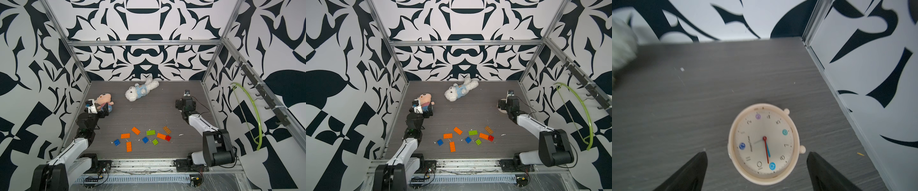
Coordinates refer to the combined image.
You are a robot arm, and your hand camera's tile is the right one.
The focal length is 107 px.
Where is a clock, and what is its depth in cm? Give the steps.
Position in the image: (763, 132)
Opposite edges: (730, 158), (797, 130)
Size in the image = √((797 − 730)² + (158 − 130)²) = 73 px
Actual size ≈ 12.0 cm
Depth = focal length × actual size / size in the image = 107 × 12.0 / 73 = 17.6 cm
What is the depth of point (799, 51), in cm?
38.4
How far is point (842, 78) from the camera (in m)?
0.336
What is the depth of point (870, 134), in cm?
27.0
